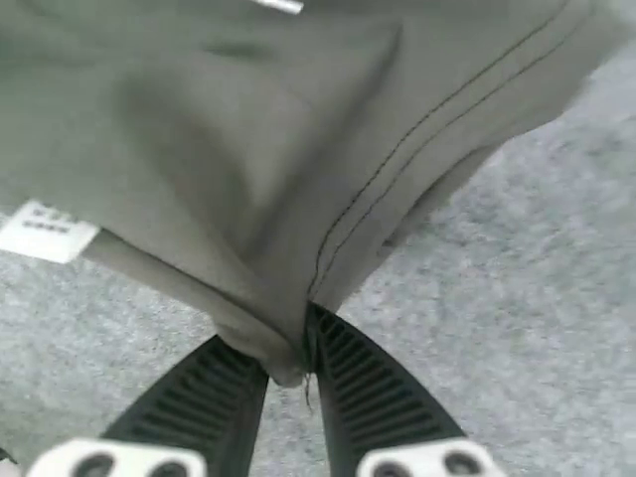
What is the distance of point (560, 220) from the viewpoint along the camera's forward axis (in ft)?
0.54

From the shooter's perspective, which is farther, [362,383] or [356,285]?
[356,285]

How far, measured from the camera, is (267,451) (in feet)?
0.74

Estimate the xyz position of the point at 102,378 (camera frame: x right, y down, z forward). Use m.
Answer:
(-0.104, 0.065, 0.209)

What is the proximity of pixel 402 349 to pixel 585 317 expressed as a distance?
7.4 cm

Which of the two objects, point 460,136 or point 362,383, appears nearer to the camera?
point 362,383

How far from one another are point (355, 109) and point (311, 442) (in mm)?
162

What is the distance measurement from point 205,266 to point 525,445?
181mm

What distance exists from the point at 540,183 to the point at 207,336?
146 mm

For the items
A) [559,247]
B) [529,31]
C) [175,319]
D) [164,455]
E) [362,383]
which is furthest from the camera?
[175,319]

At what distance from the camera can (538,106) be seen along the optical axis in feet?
0.45

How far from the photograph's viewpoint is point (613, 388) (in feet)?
0.65

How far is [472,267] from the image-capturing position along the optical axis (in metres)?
0.17

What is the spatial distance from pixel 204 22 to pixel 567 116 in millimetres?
119

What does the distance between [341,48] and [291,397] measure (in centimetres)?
15.2

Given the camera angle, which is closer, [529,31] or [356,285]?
[529,31]

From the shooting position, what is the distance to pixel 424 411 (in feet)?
0.29

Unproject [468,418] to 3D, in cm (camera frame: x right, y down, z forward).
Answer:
(6.5, 8.3, 20.8)

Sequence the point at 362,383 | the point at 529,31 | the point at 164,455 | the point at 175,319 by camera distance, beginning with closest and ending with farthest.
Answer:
1. the point at 164,455
2. the point at 362,383
3. the point at 529,31
4. the point at 175,319

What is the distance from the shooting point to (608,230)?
0.541 ft

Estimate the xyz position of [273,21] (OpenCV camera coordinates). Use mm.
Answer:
(-16, -65, 135)

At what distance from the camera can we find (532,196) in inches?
6.32

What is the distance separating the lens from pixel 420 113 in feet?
0.47
